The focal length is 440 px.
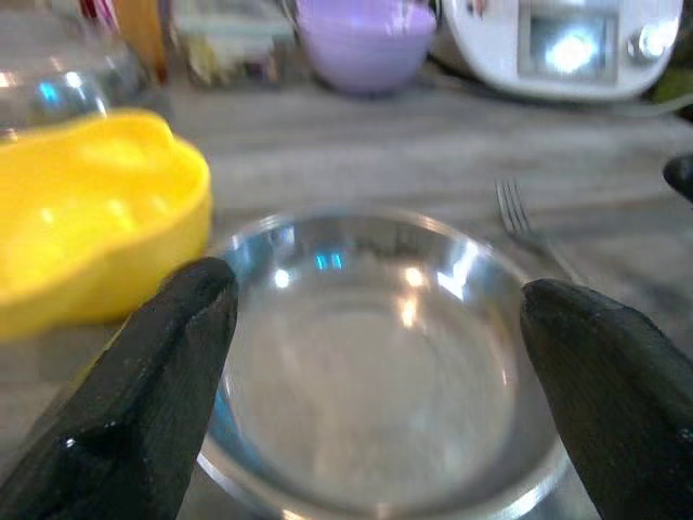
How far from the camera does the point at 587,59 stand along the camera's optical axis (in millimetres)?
486

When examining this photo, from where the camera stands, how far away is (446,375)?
0.20 m

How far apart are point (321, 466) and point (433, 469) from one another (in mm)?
42

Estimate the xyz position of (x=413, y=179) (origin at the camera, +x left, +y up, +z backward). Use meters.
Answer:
(-0.049, 0.061, -0.343)

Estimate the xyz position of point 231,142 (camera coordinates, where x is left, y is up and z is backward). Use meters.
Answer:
(0.096, 0.093, -0.358)

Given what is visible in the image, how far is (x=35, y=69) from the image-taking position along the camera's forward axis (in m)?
0.29

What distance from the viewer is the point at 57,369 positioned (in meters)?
0.19

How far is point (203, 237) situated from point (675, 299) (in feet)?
0.90

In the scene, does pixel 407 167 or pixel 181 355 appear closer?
pixel 181 355

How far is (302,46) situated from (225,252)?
319 mm

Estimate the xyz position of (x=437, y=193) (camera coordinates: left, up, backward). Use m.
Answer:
(-0.066, 0.048, -0.331)

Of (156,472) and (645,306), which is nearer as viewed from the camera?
(156,472)

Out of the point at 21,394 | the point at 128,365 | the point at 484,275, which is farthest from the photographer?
the point at 484,275

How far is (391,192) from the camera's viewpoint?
0.32 m

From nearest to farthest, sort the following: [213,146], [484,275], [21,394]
1. [21,394]
2. [484,275]
3. [213,146]

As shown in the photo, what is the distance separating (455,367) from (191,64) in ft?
1.23

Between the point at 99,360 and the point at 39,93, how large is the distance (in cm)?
30.4

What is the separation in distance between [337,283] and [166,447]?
6.57 inches

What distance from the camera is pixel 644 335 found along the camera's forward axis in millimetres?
70

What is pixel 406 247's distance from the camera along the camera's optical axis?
238mm

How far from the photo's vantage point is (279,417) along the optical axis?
6.93 inches

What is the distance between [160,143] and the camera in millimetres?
233

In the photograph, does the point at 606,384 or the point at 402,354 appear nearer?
the point at 606,384
